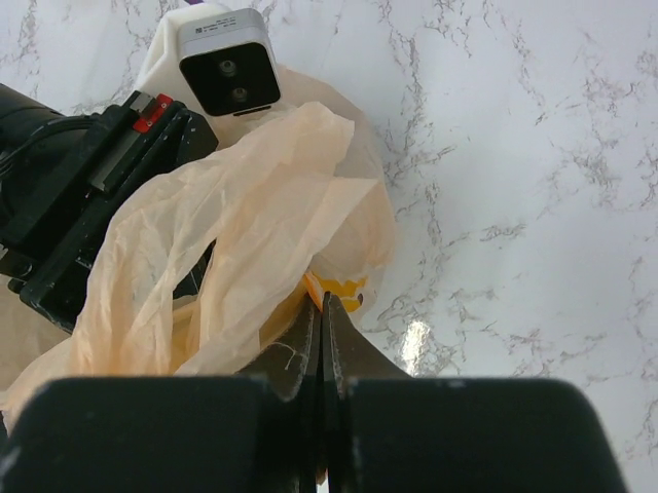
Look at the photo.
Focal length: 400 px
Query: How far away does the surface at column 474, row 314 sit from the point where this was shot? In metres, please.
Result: Around 0.346 metres
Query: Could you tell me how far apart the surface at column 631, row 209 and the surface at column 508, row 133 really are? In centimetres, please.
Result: Around 12.1 centimetres
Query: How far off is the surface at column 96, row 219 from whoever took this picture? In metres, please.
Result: Around 0.156 metres
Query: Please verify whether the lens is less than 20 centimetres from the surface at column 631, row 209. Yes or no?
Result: No
